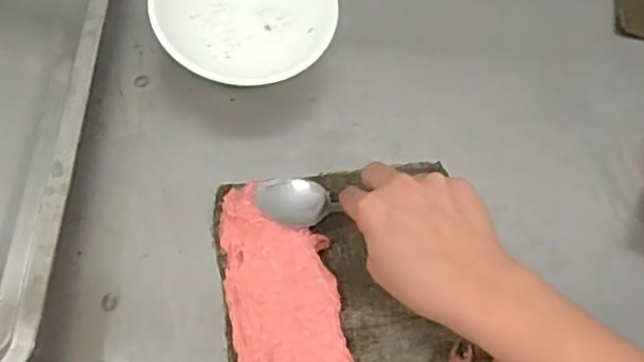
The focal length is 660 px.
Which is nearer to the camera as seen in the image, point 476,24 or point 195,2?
point 195,2

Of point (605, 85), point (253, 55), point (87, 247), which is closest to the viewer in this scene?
point (87, 247)

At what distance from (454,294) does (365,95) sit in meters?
0.23

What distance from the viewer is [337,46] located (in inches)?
21.88

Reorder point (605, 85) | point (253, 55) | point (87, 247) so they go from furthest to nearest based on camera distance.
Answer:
point (605, 85) → point (253, 55) → point (87, 247)

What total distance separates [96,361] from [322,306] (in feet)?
0.51

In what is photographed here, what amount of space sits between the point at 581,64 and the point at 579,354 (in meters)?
0.32

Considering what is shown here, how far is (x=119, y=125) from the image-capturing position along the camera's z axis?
19.66 inches

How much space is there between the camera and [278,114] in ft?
1.71

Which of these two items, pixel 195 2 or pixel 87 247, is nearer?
pixel 87 247

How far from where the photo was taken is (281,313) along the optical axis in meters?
0.46

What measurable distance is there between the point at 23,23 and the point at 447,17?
366 mm

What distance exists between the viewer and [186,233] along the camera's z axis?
1.547 feet

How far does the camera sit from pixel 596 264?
1.683 ft

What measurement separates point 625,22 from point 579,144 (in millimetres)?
138

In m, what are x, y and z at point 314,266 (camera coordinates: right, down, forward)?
(-0.007, 0.060, 0.469)

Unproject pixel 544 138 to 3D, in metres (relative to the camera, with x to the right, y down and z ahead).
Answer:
(0.181, -0.036, 0.556)

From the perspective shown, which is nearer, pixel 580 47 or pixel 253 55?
pixel 253 55

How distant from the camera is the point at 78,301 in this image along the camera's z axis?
446 mm

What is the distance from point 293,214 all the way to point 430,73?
0.19 m

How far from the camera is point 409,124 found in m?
0.54

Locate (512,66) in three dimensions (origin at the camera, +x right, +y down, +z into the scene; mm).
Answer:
(163, -99, 576)

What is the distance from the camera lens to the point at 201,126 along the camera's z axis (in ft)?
1.66
